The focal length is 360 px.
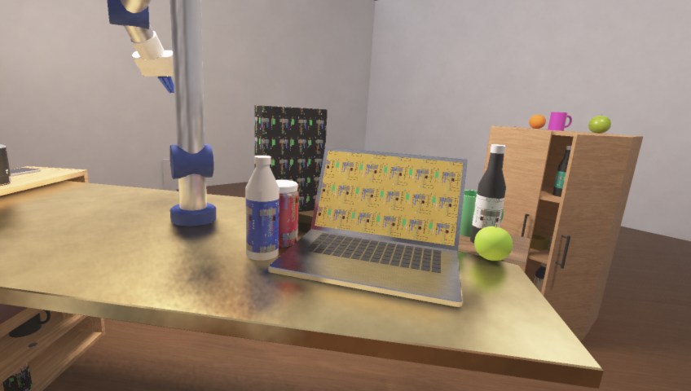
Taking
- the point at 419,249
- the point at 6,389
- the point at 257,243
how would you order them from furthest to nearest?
the point at 6,389 → the point at 419,249 → the point at 257,243

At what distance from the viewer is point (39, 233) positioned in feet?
2.439

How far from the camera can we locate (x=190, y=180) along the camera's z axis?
32.56 inches

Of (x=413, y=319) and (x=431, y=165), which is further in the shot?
(x=431, y=165)

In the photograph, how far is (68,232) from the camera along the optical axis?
2.485ft

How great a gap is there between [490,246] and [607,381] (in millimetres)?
1106

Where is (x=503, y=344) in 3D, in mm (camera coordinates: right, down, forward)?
(209, 197, 471)

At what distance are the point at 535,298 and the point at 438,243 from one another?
0.218 meters

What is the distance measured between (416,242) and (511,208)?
114.4 cm

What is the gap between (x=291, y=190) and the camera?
28.49 inches

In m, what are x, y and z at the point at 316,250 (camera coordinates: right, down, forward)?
(-0.058, 0.110, 0.709)

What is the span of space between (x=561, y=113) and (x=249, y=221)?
157.1cm

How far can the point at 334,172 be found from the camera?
0.851 meters

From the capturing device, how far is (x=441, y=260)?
2.299 feet

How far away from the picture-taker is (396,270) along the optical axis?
2.106 feet

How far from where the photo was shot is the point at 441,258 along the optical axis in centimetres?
70.9

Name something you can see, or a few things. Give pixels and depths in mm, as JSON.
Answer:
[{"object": "box", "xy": [292, 147], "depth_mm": 947}, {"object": "laptop", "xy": [384, 226], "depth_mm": 799}, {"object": "bottle", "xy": [490, 193], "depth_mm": 797}]

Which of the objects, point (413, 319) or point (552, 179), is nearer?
point (413, 319)
